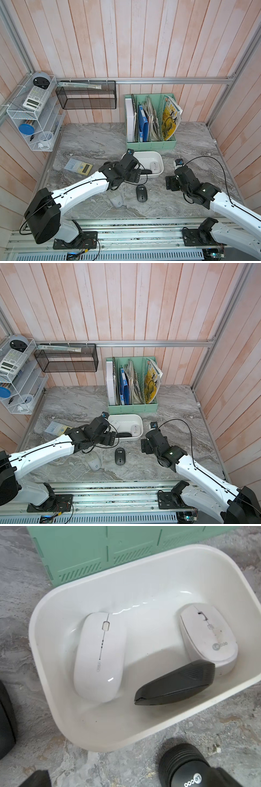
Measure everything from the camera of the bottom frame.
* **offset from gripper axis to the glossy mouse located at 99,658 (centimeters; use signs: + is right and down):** -3.3, -0.6
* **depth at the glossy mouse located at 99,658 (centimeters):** 20.9
